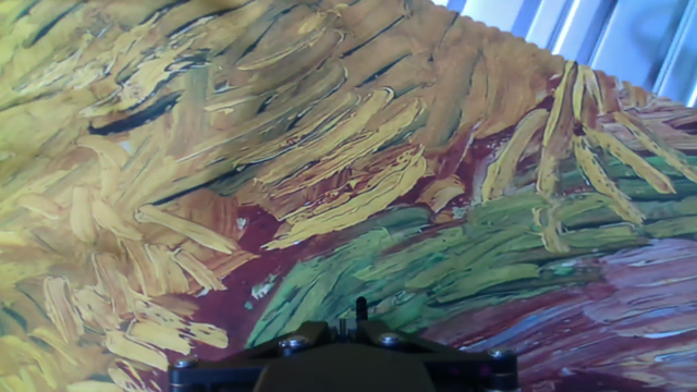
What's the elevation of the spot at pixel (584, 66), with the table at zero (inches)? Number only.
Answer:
0
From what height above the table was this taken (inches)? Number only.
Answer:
11
